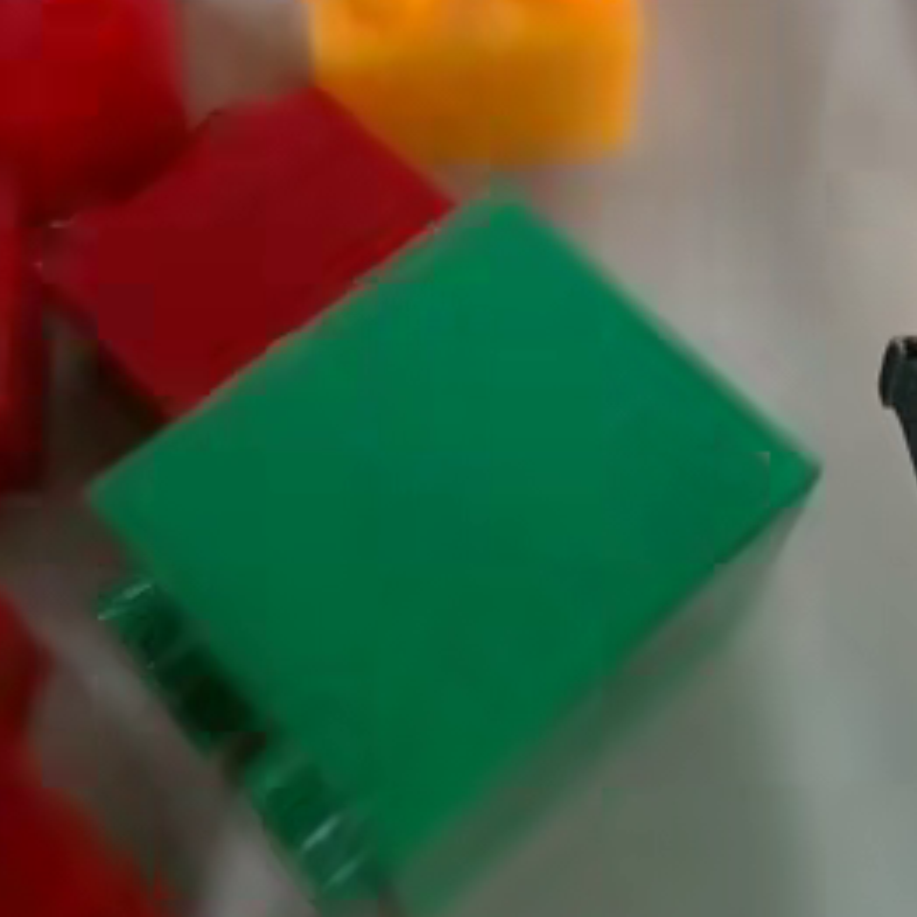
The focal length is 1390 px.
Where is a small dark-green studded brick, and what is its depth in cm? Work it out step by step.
Position in the image: (449, 540)
Endpoints: (209, 755), (650, 320)
Size in pixels = sqrt((650 - 209)**2 + (755 - 320)**2) = 619 px
True size ~ 4.5 cm
Distance from the camera = focal length * true size / size in pixels = 1390 * 4.5 / 619 = 10.1 cm
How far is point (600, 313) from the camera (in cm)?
10.6
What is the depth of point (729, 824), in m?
0.110
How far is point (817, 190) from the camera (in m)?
0.145
